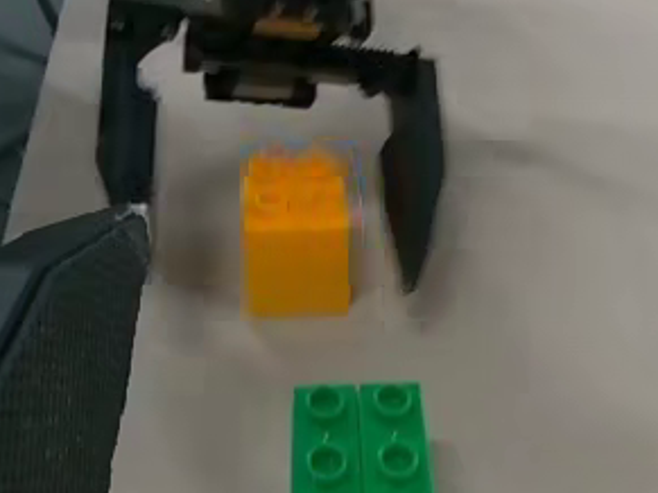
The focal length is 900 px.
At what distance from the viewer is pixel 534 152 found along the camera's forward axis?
322mm

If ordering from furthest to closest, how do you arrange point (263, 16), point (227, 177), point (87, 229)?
point (227, 177), point (263, 16), point (87, 229)

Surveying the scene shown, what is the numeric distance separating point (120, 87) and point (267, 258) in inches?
2.58

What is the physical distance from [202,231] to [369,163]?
0.065 m

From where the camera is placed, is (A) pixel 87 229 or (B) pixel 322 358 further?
(B) pixel 322 358

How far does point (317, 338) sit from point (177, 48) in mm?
161

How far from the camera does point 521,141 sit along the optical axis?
0.328 m

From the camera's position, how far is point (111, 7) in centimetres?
25.6

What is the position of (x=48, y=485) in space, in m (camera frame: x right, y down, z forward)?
(-0.022, 0.019, 0.075)

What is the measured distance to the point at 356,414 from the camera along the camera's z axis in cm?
20.6

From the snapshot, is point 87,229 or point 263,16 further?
point 263,16

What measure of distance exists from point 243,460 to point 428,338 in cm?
6.4

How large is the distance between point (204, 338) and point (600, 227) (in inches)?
5.28

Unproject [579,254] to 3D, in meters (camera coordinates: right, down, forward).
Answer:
(0.081, 0.002, 0.287)

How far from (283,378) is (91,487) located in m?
0.169

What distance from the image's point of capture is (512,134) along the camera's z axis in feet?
1.081

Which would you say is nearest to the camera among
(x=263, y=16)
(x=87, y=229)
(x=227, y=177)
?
(x=87, y=229)

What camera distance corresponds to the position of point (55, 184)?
30.9cm

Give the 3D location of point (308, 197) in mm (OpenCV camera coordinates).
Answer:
(-6, -14, 252)

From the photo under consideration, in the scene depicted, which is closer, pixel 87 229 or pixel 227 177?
pixel 87 229

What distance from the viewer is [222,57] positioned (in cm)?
26.2

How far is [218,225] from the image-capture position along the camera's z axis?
0.972 ft

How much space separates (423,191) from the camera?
0.849 feet
